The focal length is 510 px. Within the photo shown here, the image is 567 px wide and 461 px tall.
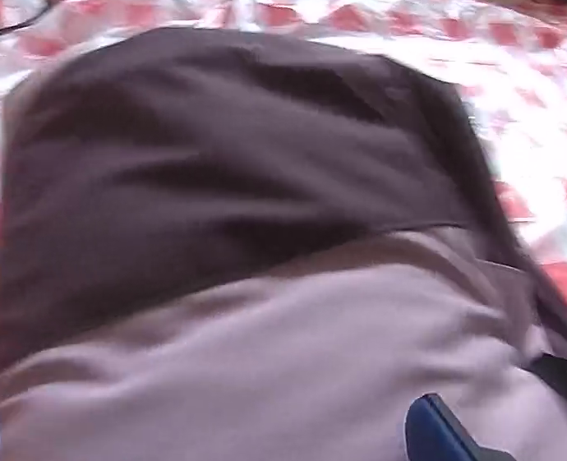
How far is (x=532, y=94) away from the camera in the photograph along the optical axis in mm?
847

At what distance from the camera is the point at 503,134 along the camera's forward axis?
2.297 feet

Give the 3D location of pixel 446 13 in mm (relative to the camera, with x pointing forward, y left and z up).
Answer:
(1008, -371, 471)

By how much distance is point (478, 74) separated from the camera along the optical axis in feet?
2.813

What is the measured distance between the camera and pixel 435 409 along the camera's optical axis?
108mm

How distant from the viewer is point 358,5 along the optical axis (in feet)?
3.149

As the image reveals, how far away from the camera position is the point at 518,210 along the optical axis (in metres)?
0.571

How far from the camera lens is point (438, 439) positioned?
0.101 m

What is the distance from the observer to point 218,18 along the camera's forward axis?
88.3 centimetres

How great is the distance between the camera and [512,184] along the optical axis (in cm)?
60.9

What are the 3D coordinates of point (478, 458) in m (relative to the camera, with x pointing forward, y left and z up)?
(0.088, -0.040, -0.043)
